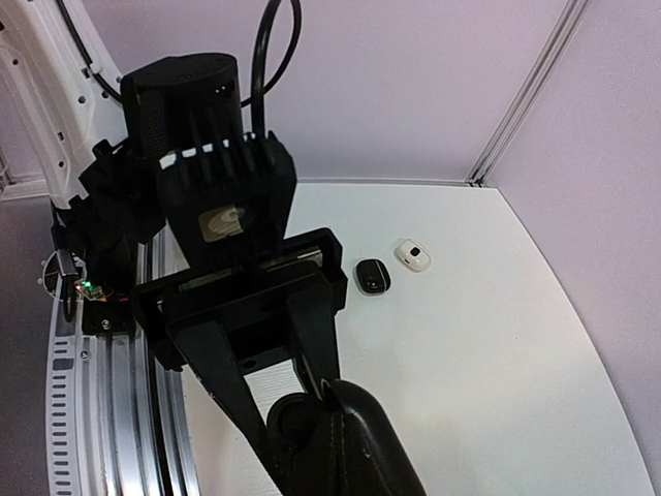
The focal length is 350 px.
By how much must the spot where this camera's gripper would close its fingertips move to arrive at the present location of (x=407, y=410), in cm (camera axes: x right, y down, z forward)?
(9.1, 14.7, 30.0)

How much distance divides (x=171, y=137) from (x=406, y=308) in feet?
1.33

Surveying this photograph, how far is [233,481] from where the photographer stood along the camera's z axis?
0.975ft

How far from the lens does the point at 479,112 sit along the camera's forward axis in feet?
2.19

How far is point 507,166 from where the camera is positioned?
73.9 centimetres

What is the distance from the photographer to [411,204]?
64.8cm

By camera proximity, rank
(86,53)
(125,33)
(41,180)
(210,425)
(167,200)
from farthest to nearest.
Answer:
(41,180) → (125,33) → (210,425) → (86,53) → (167,200)

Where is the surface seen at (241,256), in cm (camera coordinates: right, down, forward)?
(-3.1, 0.3, 11.8)

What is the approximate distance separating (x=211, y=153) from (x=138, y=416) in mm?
356

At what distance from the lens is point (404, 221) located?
24.04 inches

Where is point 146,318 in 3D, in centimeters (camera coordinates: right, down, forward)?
(-8.2, 3.2, 13.9)

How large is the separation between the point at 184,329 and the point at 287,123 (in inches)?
20.13

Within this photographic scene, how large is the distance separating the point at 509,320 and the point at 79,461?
62.9 centimetres

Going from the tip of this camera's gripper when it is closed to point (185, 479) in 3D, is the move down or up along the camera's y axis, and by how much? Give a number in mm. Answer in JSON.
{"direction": "down", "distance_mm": 185}

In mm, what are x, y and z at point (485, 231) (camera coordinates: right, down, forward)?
(306, -30, 654)

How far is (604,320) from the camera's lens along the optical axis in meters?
0.52

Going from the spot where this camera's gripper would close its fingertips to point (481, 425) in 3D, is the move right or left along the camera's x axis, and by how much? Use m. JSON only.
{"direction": "right", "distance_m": 0.198}

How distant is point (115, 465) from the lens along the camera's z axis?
267 millimetres

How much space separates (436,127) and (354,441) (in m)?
0.70

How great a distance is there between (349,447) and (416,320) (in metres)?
0.43

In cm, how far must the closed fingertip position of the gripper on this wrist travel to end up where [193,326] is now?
7.0

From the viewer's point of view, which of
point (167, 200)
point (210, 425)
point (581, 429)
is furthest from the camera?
point (581, 429)

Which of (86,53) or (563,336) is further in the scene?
(563,336)

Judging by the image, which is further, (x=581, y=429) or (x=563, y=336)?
(x=563, y=336)

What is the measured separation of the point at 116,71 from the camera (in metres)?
0.21

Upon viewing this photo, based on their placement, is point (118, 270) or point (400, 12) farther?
point (400, 12)

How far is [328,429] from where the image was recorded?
81 millimetres
